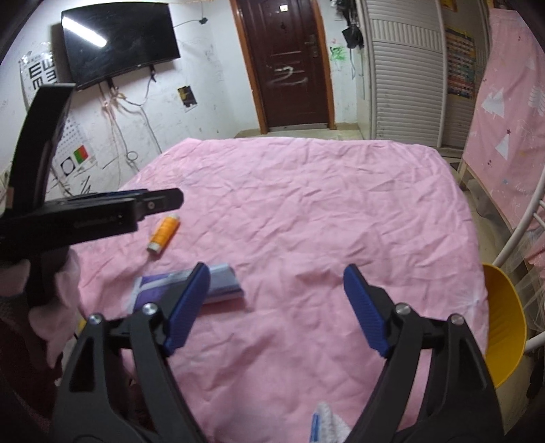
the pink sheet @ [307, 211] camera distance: 8.4 in
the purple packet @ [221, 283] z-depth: 5.5 in
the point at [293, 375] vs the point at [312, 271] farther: the point at [312, 271]
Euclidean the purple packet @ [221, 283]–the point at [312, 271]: 2.7 in
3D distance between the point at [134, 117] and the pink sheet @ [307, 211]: 51.4 in
